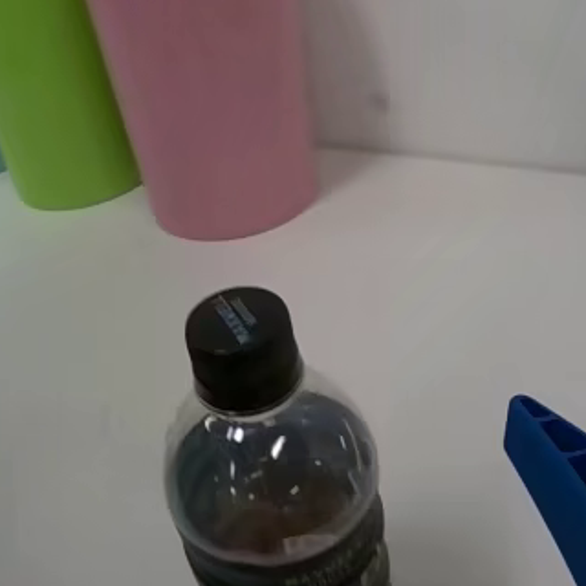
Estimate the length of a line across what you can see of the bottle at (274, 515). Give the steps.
Physical size ≈ 6.4 cm
Endpoints: (176, 527), (382, 503)
Size in pixels = √((382 - 176)² + (527 - 503)²) = 207 px
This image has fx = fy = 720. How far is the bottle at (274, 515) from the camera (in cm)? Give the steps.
Depth = focal length · physical size / size in pixels = 720 · 6.4 / 207 = 22.3 cm
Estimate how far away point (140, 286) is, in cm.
54.7
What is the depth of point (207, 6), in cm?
47.5
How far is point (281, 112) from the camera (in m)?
0.54
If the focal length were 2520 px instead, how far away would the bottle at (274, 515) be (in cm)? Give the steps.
Depth = focal length · physical size / size in pixels = 2520 · 6.4 / 207 = 77.9 cm
